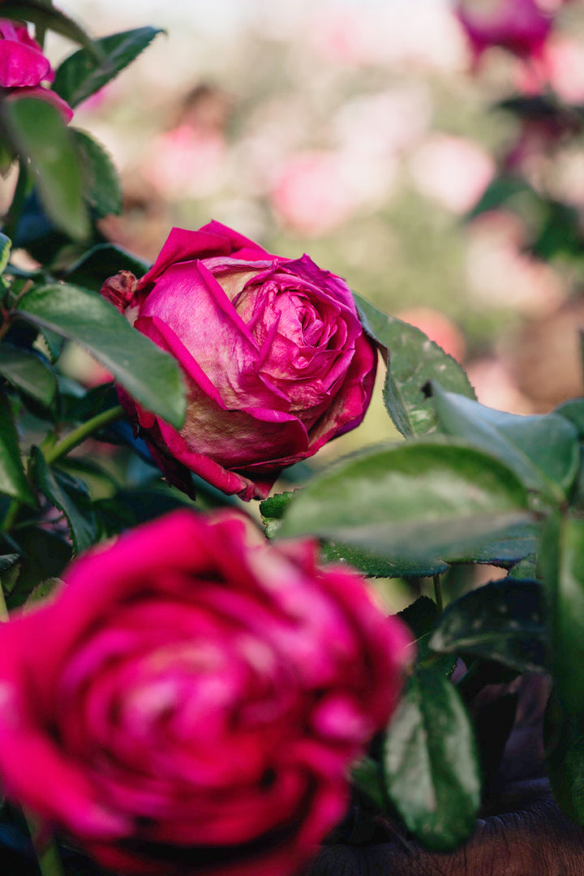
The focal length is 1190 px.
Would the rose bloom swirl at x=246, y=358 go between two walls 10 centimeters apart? Yes
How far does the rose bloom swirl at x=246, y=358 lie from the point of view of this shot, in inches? 13.9
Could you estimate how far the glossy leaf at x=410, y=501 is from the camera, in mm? 276
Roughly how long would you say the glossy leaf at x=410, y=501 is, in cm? 5.5
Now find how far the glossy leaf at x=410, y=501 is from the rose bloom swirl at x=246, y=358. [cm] 9.6
